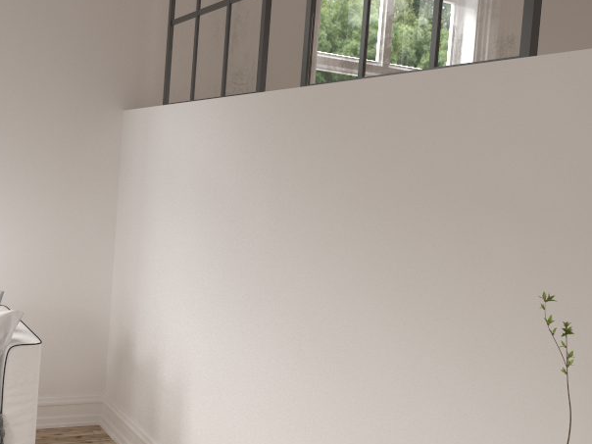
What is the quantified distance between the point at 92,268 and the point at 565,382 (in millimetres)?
3065

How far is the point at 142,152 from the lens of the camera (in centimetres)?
395

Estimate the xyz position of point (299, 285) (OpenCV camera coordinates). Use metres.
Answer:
(0.01, 0.18, 2.51)

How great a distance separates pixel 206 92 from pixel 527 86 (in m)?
2.11

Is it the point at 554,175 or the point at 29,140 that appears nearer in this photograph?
the point at 554,175

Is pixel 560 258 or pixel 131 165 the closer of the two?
pixel 560 258

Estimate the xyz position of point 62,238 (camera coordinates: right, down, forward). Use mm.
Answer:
(-1097, 80, 4169)

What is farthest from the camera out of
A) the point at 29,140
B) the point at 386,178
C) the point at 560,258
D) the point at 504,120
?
the point at 29,140

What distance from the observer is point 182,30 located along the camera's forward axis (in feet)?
12.8

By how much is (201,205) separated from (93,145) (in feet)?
3.83

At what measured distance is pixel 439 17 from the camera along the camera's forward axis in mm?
2167

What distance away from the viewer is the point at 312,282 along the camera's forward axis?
2447 mm

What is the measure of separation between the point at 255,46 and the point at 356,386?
1473 mm

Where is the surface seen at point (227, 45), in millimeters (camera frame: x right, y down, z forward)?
(-263, -687, 3424)

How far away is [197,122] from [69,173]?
109 centimetres

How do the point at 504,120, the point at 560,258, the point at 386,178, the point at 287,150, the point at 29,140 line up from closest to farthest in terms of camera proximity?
the point at 560,258 < the point at 504,120 < the point at 386,178 < the point at 287,150 < the point at 29,140

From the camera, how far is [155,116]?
3805 mm

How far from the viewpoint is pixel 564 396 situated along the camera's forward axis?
1551 millimetres

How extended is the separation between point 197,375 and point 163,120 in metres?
1.13

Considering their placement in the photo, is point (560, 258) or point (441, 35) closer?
point (560, 258)

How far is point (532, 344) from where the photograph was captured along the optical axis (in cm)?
163

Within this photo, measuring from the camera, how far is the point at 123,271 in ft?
13.6

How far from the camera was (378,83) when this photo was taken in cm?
218
